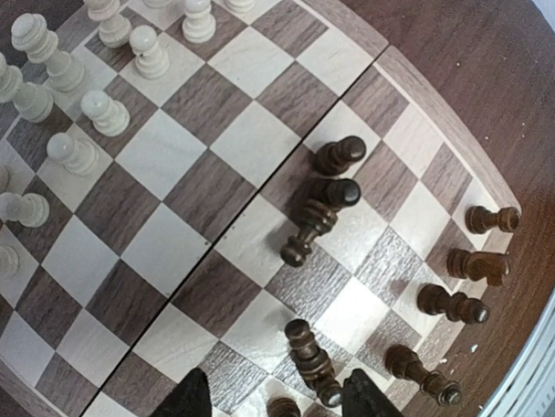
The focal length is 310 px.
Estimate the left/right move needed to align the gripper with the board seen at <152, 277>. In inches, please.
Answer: Looks like 2.1 inches left.
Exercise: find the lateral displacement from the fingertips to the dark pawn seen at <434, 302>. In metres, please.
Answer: 0.079 metres right or so.
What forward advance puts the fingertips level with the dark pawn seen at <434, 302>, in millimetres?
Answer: Around 46 millimetres forward.
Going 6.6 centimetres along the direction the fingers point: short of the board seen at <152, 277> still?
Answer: no
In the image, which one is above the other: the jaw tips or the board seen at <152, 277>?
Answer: The board seen at <152, 277> appears above the jaw tips in the image.
